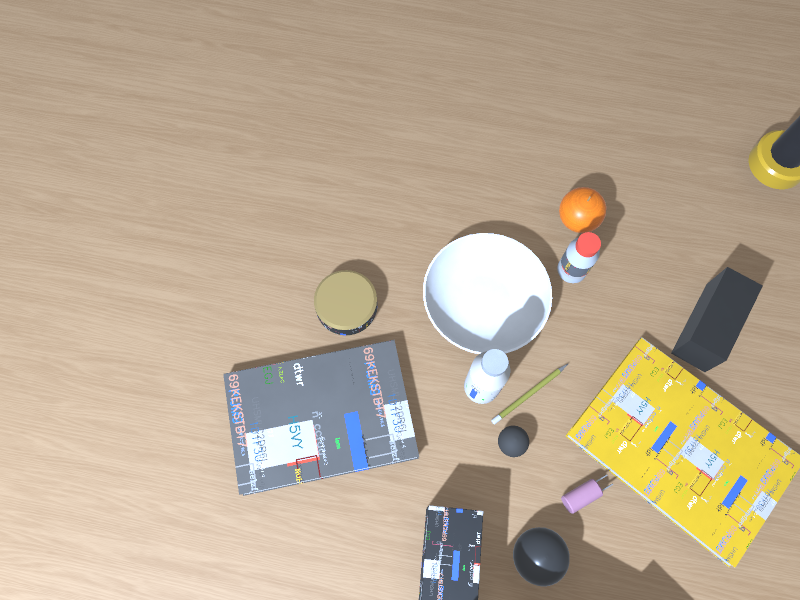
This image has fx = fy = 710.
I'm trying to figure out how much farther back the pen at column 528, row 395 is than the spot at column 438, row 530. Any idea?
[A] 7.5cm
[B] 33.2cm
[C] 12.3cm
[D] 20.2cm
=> C
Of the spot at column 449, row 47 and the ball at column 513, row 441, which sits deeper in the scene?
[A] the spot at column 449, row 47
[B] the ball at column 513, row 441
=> A
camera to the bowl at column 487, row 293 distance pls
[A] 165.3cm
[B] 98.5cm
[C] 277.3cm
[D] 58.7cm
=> B
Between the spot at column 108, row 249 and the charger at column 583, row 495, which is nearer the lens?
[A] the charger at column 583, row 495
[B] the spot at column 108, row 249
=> A
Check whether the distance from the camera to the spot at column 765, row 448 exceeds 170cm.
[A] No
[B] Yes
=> A
